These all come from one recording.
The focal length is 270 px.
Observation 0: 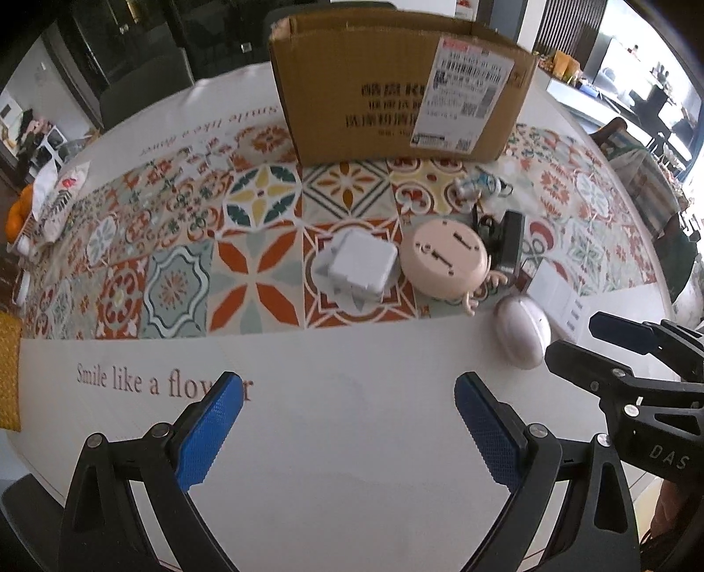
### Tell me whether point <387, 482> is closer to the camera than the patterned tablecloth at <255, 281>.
Yes.

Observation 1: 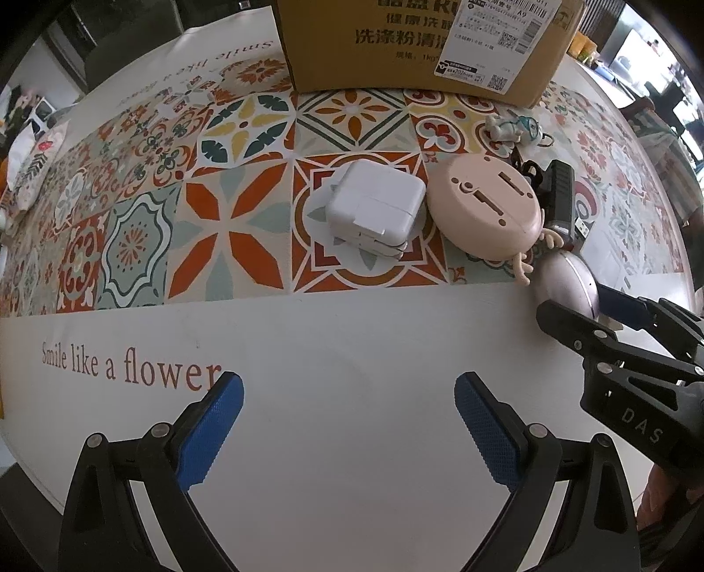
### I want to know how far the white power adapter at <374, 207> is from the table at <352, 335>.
~6.5 centimetres

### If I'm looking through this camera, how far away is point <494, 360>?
Point <494, 360> sits about 13.5 centimetres away.

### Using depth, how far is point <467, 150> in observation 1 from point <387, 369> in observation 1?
About 16.2 centimetres, straight-line.

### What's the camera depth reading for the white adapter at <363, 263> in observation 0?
About 19.1 centimetres.

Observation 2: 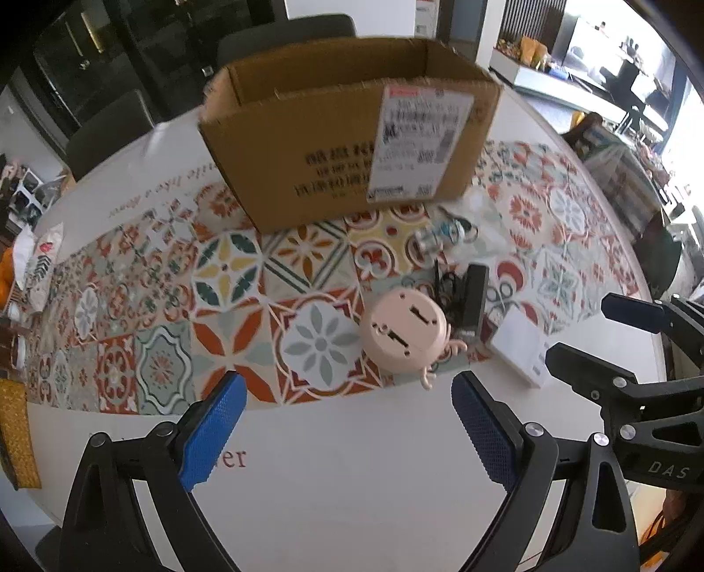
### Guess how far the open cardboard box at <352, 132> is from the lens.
Looks like 16.8 centimetres.

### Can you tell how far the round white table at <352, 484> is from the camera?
It's 19.0 centimetres away.

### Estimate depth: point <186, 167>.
Roughly 32.6 centimetres.

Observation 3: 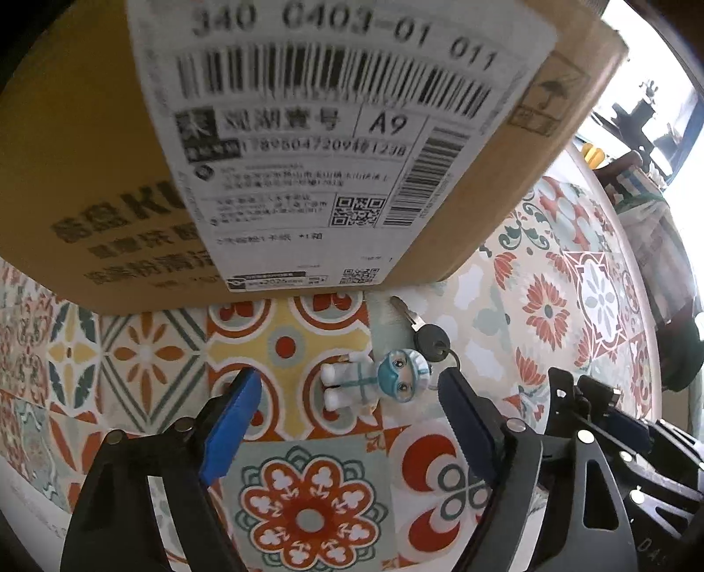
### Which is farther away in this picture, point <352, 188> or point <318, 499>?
My answer is point <318, 499>.

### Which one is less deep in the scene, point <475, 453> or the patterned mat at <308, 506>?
Point <475, 453>, by the look of it.

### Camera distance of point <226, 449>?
Roughly 7.2 centimetres from the viewpoint.

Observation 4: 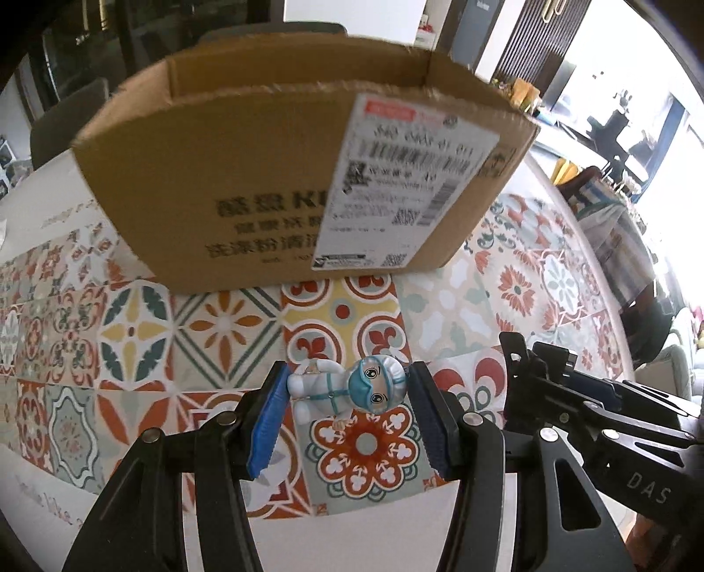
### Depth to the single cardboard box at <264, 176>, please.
Roughly 10.2 centimetres from the viewpoint.

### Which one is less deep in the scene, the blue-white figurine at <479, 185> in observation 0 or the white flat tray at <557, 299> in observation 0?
The white flat tray, I think.

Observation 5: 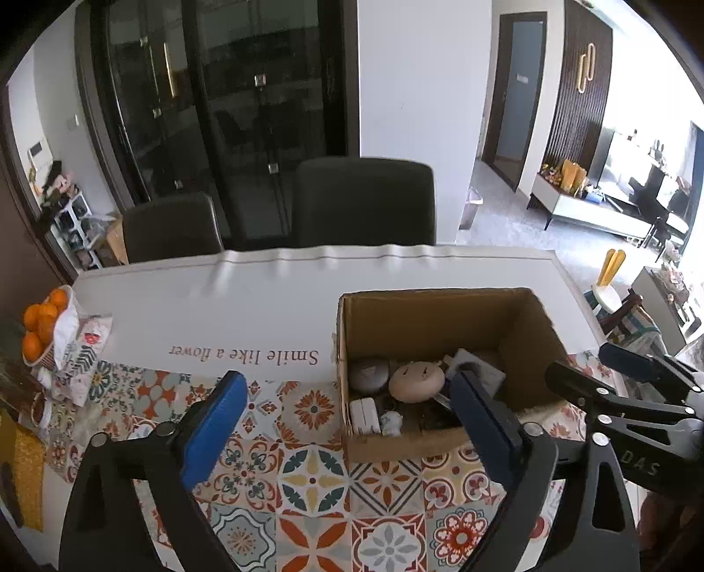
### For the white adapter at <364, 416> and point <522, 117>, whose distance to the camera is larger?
Point <522, 117> is further away.

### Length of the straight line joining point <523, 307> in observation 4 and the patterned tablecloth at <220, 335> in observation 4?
Looks like 26.9 centimetres.

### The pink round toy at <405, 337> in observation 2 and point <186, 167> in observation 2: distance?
They're about 39.5 centimetres apart.

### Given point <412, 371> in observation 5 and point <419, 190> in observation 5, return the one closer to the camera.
Point <412, 371> in observation 5, I think.

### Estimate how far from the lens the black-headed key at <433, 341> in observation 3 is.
The depth is 13.6 centimetres.

